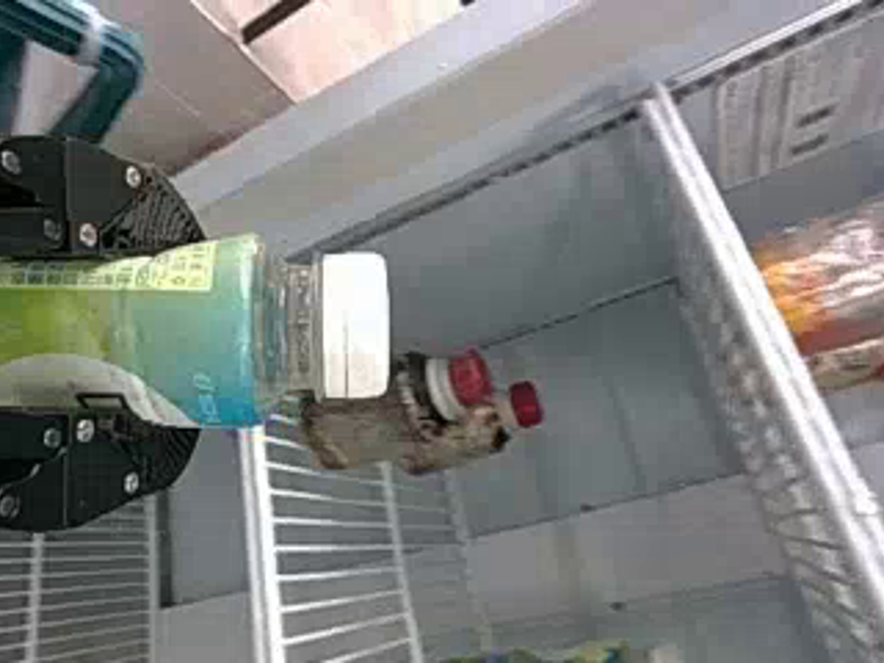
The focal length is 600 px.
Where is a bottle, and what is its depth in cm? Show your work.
Pixel: (197, 330)
Endpoints: (142, 258), (142, 415)
Size in the image = 415 - 258 = 157 px
Physical size ~ 4.0 cm
Depth = focal length * physical size / size in the image = 600 * 4.0 / 157 = 15.3 cm
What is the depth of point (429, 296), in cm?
53.1
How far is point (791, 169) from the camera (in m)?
0.45
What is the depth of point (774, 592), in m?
0.50
